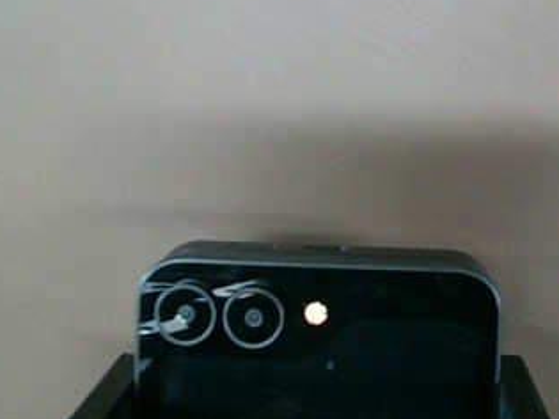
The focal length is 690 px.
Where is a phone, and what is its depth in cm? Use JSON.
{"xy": [316, 380], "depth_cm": 13.2}
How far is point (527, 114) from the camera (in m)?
0.18
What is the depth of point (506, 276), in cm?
18.5
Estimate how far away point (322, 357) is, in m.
0.13
